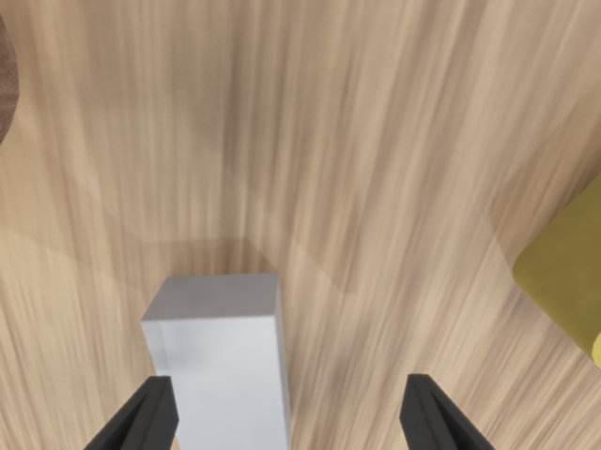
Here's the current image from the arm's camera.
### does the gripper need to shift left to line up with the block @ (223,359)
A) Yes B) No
A

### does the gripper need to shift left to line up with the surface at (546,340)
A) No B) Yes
A

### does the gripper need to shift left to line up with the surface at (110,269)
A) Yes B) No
A

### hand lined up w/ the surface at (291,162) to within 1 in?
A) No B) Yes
A

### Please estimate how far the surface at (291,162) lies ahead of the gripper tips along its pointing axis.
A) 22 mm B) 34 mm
B

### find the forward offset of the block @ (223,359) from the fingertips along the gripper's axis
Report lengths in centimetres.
1.2 cm.

